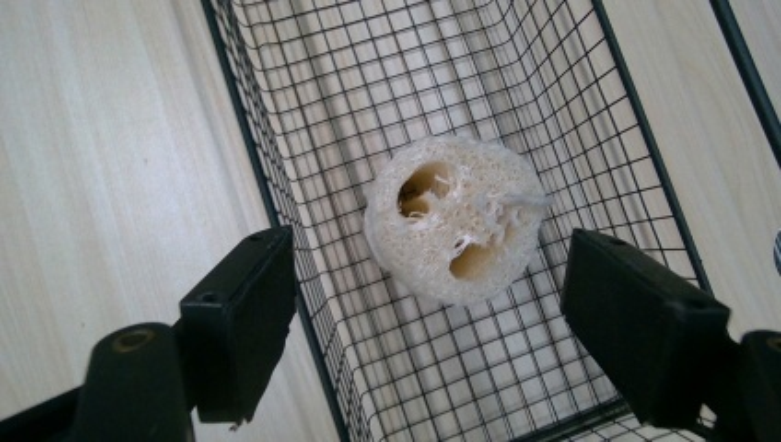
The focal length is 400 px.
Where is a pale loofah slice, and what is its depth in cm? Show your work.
Location: (455, 221)
Opposite edges: (369, 194), (537, 243)
Size in the image = √((537 - 369)² + (243 - 194)²) = 175 px
Physical size ≈ 6.1 cm
Distance = focal length · physical size / size in the image = 400 · 6.1 / 175 = 13.9 cm
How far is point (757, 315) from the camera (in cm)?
23.1
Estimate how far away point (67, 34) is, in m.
0.216
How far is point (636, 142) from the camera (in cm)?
23.3
